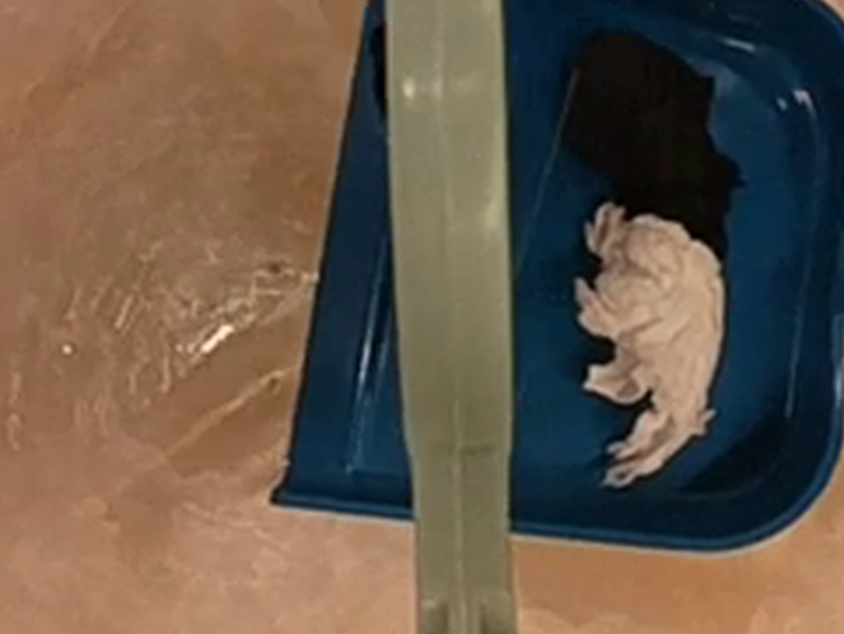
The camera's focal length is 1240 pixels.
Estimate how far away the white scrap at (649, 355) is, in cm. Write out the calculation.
Actual size ≈ 5.2 cm
Opposite edges: (649, 218), (649, 474)
Size in pixels = 474 − 218 = 256 px
Depth = focal length × actual size ÷ size in pixels = 1240 × 5.2 ÷ 256 = 25.2 cm
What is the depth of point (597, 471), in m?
0.25
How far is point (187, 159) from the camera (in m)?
0.27
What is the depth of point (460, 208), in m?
0.10
